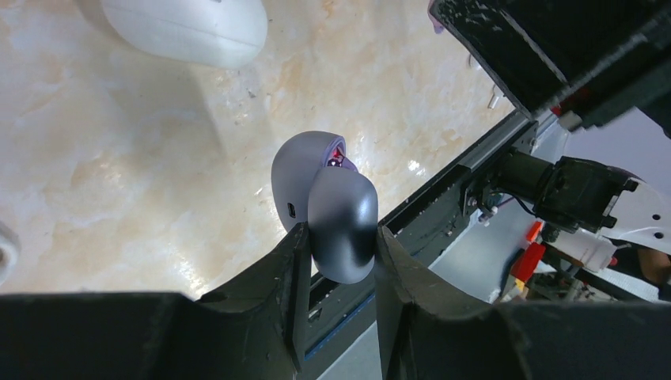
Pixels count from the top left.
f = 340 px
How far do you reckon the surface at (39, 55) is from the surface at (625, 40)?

Roughly 23.0 centimetres in a straight line.

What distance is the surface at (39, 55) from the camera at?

Approximately 12.7 centimetres.

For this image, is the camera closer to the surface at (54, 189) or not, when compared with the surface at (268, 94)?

Yes

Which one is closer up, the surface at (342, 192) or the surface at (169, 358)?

That's the surface at (169, 358).

